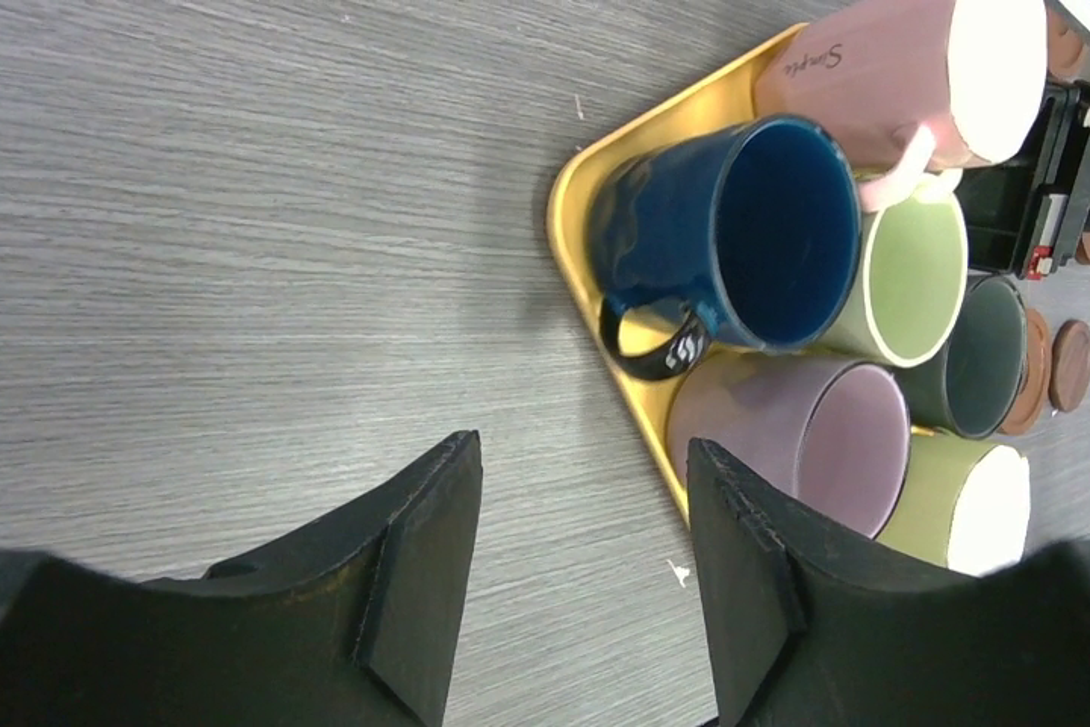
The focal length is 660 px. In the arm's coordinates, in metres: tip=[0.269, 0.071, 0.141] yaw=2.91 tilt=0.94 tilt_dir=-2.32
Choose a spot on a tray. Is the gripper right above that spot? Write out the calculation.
Tray: pixel (710, 106)
Going straight down, the gripper lands at: (397, 387)
Offset right in the image ≈ 0.159 m
Offset up in the image ≈ 0.132 m
Image right, in the arm's axes = (cos(yaw), sin(yaw)) = (cos(2.91), sin(2.91)) = (-0.973, 0.230)
Image up, in the arm's axes = (-sin(yaw), cos(yaw)) = (-0.230, -0.973)
Move = offset right × image right + offset up × image up = 0.159 × (-0.973, 0.230) + 0.132 × (-0.230, -0.973) = (-0.185, -0.092) m
New position = tip + move = (0.269, 0.071) + (-0.185, -0.092) = (0.084, -0.021) m
Distance to move = √((-0.185)² + (-0.092)²) = 0.207 m
Lined up (within 0.02 m)? 0.207 ≥ 0.02, so no
